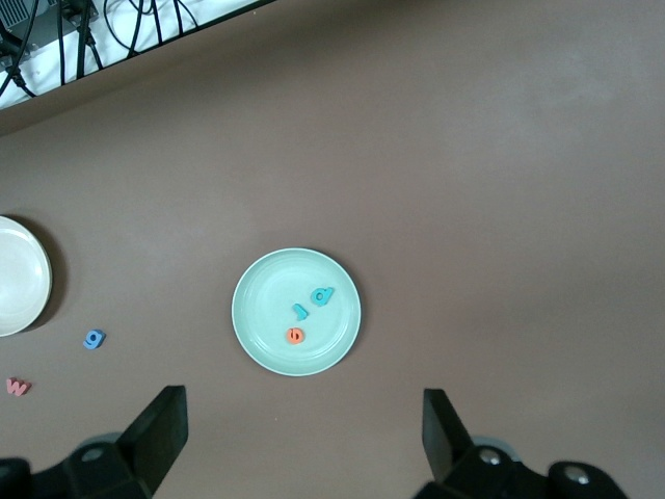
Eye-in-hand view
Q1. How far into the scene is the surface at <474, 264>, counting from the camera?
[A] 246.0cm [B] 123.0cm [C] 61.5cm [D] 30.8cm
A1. [C] 61.5cm

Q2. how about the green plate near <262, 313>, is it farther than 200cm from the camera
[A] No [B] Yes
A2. [A] No

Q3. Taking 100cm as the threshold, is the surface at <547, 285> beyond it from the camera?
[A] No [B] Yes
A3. [A] No

